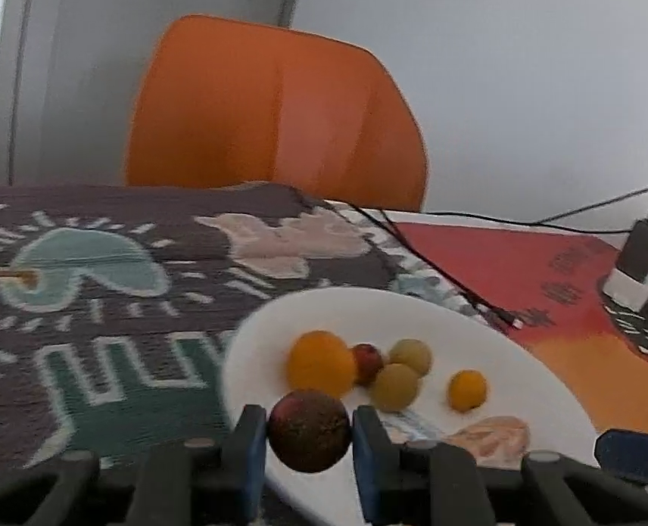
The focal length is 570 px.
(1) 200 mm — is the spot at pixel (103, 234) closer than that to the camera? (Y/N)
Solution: N.
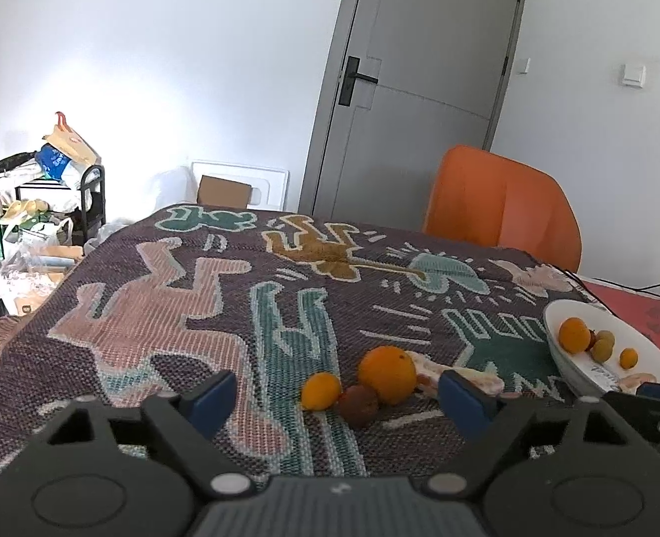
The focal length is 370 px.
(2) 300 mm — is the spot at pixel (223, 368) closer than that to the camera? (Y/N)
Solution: Y.
